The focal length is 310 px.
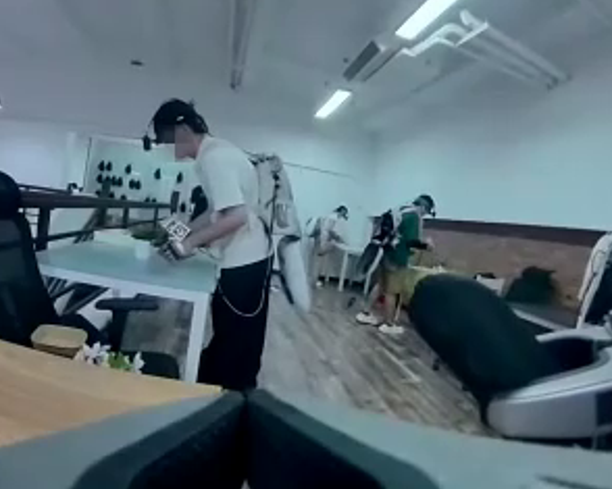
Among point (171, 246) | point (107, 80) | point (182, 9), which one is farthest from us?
point (107, 80)

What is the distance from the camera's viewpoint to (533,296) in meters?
2.605

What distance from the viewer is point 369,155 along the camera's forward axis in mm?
5635

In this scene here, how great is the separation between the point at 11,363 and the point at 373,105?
5530 millimetres

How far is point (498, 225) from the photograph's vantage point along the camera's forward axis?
3331 mm

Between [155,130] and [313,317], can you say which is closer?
[155,130]

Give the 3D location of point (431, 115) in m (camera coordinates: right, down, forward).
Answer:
(2.006, -1.983, 4.645)

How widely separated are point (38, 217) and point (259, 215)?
1.100 m

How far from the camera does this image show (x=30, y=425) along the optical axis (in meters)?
0.262

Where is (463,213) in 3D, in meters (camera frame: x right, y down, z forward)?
(1.989, -0.384, 3.851)

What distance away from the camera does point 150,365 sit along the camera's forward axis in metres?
0.962

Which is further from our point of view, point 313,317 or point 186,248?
point 313,317

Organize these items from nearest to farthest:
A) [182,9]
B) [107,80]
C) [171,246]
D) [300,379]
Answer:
[171,246] → [300,379] → [182,9] → [107,80]

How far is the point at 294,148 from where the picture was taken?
5.328 meters

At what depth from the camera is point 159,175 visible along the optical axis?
573.3cm

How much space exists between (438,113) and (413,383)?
153.87 inches

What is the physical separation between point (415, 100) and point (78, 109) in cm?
552.8

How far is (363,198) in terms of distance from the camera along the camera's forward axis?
5.661 m

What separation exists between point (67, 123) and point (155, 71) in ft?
5.858

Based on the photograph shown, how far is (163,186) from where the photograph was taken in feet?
18.921

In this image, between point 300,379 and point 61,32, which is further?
point 61,32

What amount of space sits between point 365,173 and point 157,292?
5.059m

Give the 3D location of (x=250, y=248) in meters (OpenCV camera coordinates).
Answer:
(-0.249, 0.019, 1.402)
